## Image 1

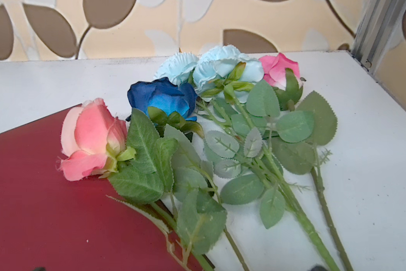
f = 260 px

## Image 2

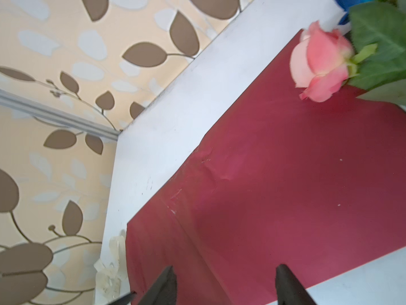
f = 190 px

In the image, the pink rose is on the right.
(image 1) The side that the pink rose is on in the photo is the left.
